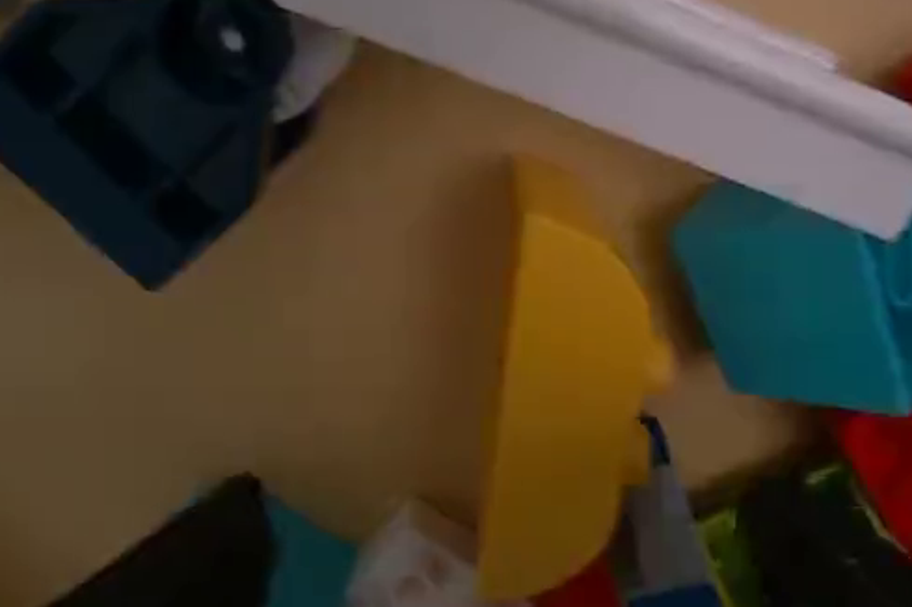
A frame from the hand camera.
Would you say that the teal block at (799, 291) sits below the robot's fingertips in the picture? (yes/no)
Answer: No.
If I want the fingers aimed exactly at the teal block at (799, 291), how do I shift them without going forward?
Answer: 0.042 m right; 0.021 m up.
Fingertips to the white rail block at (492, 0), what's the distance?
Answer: 0.063 m.
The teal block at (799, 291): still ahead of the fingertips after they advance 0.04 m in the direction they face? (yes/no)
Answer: No.
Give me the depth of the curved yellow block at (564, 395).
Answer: 0.101 m.
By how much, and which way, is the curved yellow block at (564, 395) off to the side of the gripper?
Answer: 0.008 m right.
